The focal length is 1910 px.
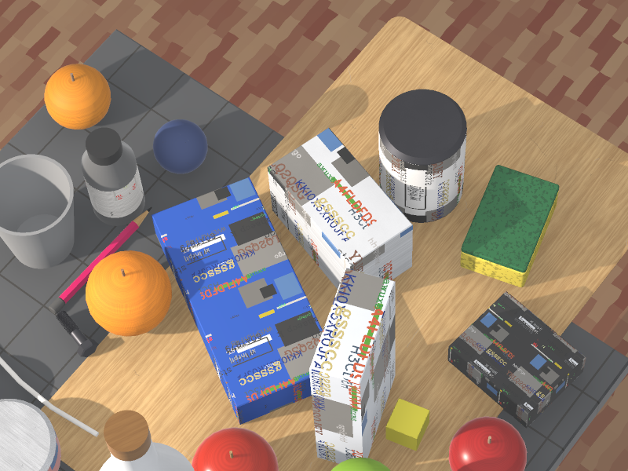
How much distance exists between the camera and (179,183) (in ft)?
5.612

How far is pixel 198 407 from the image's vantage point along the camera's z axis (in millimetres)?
1607

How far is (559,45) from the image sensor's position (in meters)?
2.686

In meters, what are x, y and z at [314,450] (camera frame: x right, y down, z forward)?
(0.000, 0.179, 1.584)

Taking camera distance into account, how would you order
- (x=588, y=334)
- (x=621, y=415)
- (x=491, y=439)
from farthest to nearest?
(x=621, y=415) > (x=588, y=334) > (x=491, y=439)

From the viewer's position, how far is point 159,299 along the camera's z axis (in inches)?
62.96

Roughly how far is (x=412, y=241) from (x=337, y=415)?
24.1cm

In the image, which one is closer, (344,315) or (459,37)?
(344,315)

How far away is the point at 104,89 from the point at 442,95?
1.024 ft

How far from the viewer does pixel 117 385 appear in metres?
1.618

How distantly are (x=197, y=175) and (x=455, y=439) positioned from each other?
35.5cm

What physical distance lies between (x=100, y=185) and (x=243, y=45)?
1.103 m

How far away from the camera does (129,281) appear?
1.589 meters

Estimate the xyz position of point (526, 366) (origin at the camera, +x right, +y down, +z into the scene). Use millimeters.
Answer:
(176, 108, 1581)

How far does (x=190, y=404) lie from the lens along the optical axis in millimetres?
1608

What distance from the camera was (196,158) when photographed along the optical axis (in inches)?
66.31

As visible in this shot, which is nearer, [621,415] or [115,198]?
[115,198]

